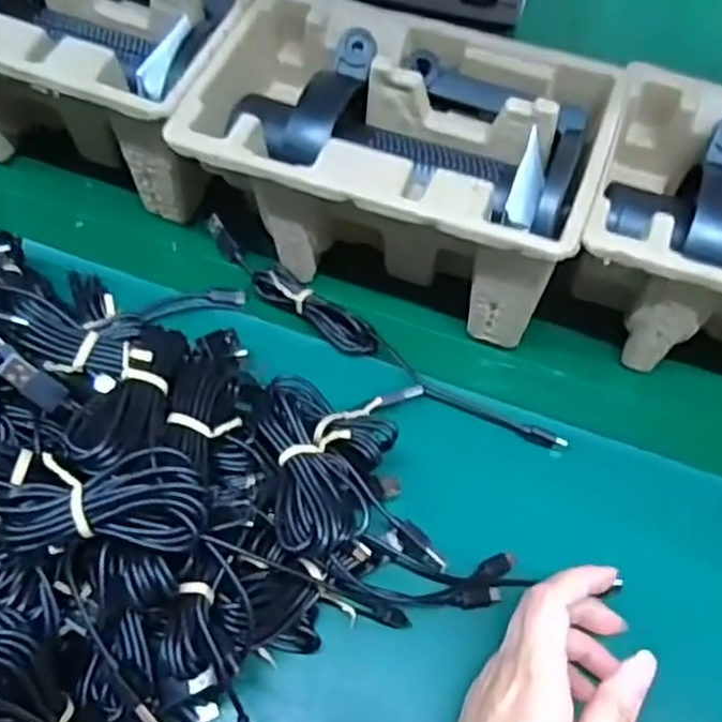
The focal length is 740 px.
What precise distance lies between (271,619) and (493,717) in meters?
0.11

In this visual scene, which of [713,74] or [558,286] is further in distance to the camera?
[713,74]

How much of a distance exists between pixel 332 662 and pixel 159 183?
1.017 ft

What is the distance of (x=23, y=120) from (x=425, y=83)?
10.86 inches

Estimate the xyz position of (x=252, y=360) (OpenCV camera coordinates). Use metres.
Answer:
(-0.065, 0.001, 0.450)

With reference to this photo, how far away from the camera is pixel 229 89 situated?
446 mm

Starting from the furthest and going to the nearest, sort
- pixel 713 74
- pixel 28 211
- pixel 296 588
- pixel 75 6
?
pixel 713 74 > pixel 28 211 > pixel 75 6 > pixel 296 588

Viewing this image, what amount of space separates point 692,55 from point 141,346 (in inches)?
22.52

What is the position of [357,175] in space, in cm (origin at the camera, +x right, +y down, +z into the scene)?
(-0.2, -9.5, 39.0)

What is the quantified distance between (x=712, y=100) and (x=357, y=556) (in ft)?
1.07

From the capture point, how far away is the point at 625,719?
29.4cm

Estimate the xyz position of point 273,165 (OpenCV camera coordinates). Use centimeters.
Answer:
(-4.5, -10.1, 39.7)

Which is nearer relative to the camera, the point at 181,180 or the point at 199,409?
the point at 199,409

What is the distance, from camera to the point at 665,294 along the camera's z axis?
39.8cm

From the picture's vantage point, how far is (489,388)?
456 mm

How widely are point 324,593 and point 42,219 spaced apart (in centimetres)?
40.3

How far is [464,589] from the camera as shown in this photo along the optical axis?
369mm

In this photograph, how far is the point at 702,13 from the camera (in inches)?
26.80

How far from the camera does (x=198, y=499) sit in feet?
1.01

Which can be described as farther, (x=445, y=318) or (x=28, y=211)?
(x=28, y=211)

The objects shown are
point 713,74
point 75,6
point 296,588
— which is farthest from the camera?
point 713,74

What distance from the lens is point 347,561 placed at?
1.175 feet

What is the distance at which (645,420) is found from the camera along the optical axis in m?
0.46
